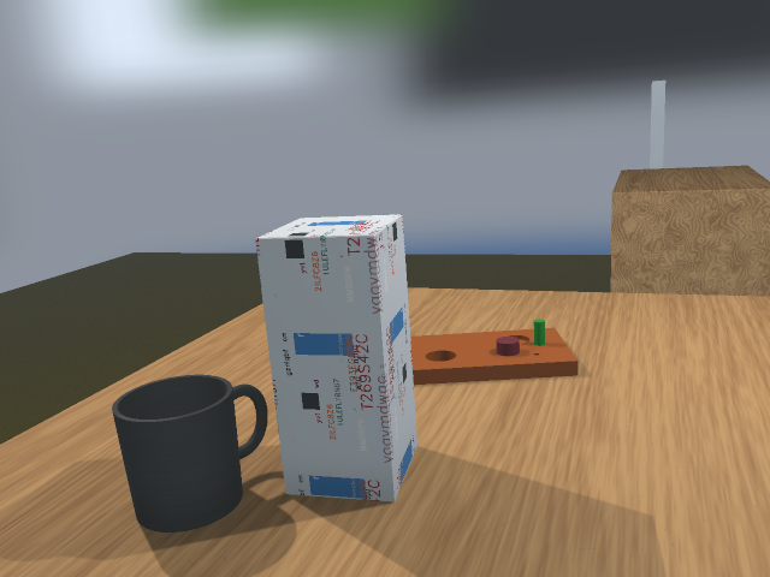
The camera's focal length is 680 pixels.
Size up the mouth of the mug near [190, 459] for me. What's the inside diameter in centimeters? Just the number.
8.1
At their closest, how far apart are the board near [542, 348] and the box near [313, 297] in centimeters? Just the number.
13.0
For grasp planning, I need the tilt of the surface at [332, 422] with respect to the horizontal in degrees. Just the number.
90
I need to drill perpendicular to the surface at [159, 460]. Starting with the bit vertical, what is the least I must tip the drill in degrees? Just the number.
88
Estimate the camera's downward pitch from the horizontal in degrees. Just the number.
14
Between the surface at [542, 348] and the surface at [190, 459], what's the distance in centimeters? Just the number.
42.7
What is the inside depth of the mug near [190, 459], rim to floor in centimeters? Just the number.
8.2
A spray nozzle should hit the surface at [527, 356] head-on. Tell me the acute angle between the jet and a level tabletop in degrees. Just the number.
90
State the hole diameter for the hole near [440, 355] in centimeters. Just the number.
3.5
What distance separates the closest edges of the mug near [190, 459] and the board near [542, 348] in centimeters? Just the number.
18.4
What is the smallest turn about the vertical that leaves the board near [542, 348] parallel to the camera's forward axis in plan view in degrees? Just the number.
88
